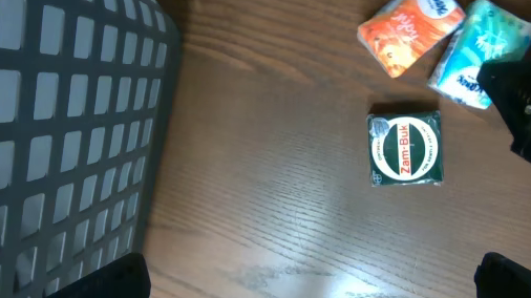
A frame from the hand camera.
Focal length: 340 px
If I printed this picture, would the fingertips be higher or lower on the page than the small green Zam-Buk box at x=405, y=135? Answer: lower
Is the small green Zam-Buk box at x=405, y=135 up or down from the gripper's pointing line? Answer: down
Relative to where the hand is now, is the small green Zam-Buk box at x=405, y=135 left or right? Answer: right
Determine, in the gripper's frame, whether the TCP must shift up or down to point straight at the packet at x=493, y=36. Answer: up
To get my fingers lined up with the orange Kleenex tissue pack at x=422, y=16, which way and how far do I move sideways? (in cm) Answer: right by 9.0 cm
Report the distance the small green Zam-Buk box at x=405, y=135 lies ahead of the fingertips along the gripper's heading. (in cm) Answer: 19.8 cm
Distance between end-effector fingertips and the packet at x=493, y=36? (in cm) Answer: 25.4 cm
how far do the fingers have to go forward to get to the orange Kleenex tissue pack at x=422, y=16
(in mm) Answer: 220 mm
